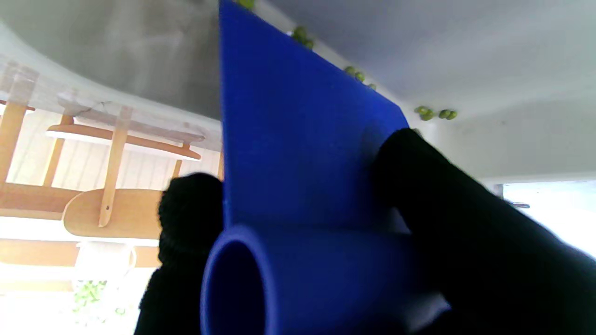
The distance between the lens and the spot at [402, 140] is 8.0 cm.
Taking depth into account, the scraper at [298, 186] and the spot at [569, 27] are 10.8 cm apart.
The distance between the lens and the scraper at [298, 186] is 6.8 cm.
